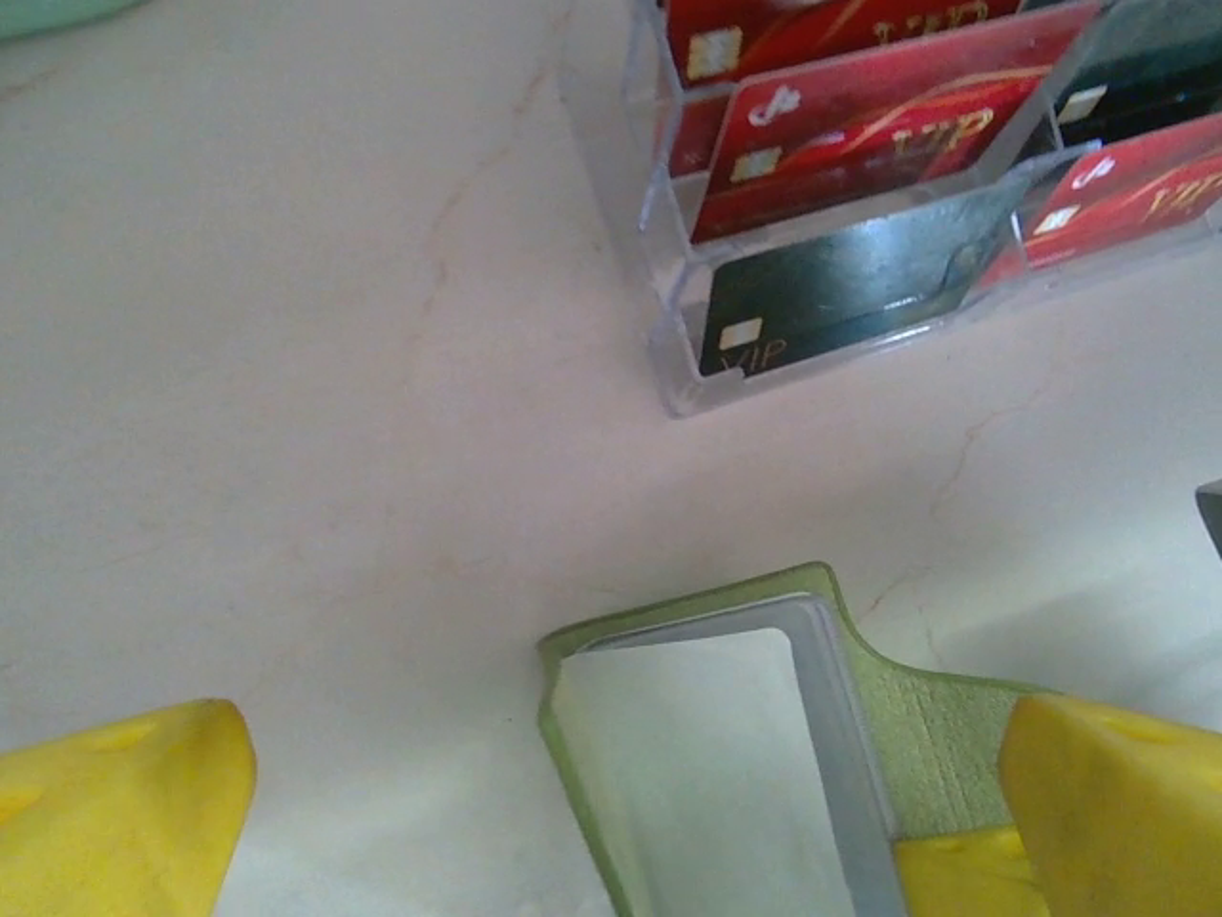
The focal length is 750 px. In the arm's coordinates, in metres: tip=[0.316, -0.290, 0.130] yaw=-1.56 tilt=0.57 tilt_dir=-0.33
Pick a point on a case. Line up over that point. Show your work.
Case: pixel (625, 96)
Where the gripper would land: (538, 624)
Gap right in the image ≈ 0.025 m
Gap up in the image ≈ 0.149 m
Image right, in the arm's axes = (cos(yaw), sin(yaw)) = (cos(-1.56), sin(-1.56)) = (0.011, -1.000)
Image up, in the arm's axes = (-sin(yaw), cos(yaw)) = (1.000, 0.011)
Move = gap right · image right + gap up · image up = 0.025 · (0.011, -1.000) + 0.149 · (1.000, 0.011) = (0.149, -0.023) m
New position = tip + move = (0.316, -0.290) + (0.149, -0.023) = (0.465, -0.313) m
Distance to move = √(0.149² + (-0.023)²) = 0.151 m
Lined up before moving (within 0.02 m)? 0.151 ≥ 0.02, so no
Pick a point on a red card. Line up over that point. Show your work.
Red card: pixel (821, 134)
Where the gripper would land: (538, 624)
Gap right in the image ≈ 0.056 m
Gap up in the image ≈ 0.110 m
Image right, in the arm's axes = (cos(yaw), sin(yaw)) = (cos(-1.56), sin(-1.56)) = (0.011, -1.000)
Image up, in the arm's axes = (-sin(yaw), cos(yaw)) = (1.000, 0.011)
Move = gap right · image right + gap up · image up = 0.056 · (0.011, -1.000) + 0.110 · (1.000, 0.011) = (0.111, -0.055) m
New position = tip + move = (0.316, -0.290) + (0.111, -0.055) = (0.427, -0.345) m
Distance to move = √(0.111² + (-0.055)²) = 0.124 m
Lined up before moving (within 0.02 m)? 0.124 ≥ 0.02, so no
